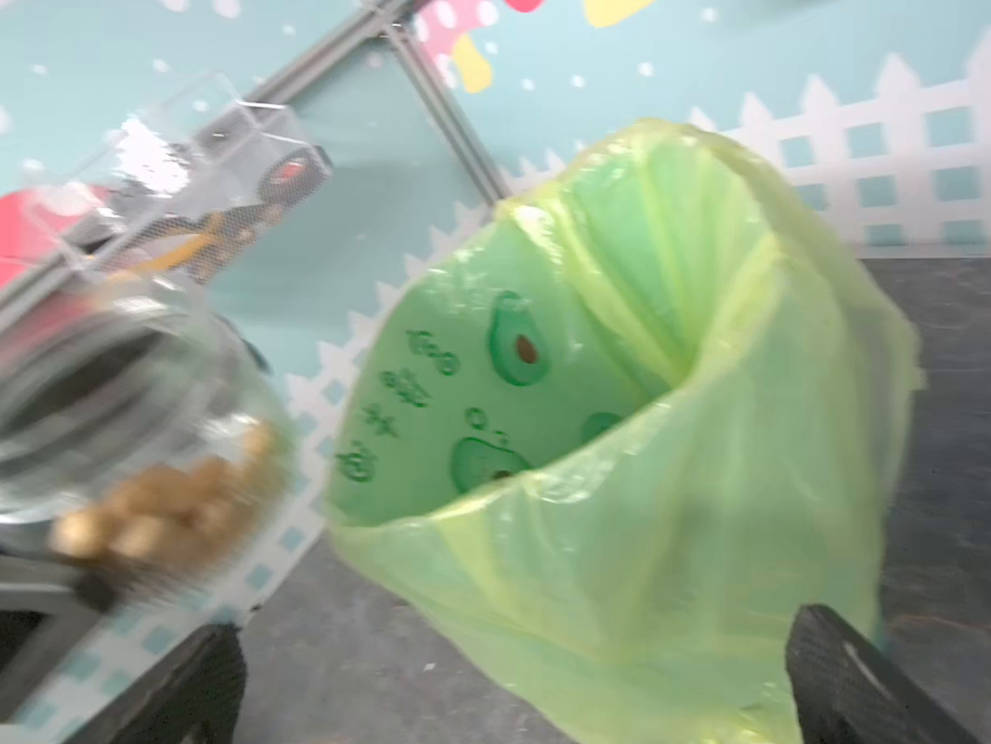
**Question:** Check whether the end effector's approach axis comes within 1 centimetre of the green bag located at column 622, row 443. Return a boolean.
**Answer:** False

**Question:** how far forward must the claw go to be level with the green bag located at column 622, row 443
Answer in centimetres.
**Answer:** 7.3

